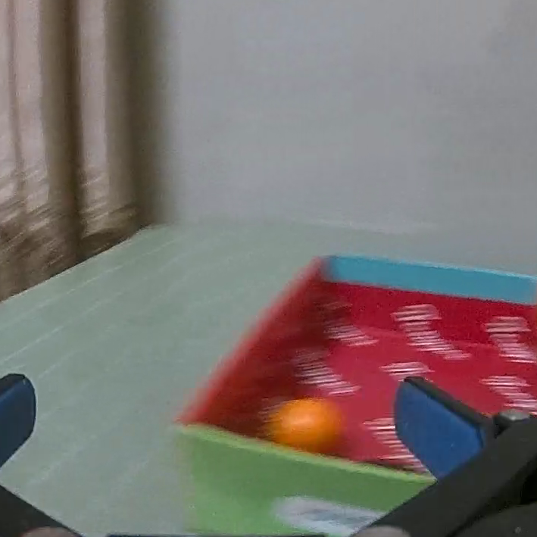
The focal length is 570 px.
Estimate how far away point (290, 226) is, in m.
0.68
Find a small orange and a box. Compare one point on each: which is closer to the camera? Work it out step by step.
Small orange: pixel (309, 426), depth ≈ 25.7 cm
Box: pixel (355, 326), depth ≈ 41.2 cm
Depths: 25.7 < 41.2
Answer: small orange
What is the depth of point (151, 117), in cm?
73.5
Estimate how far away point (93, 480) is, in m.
0.26
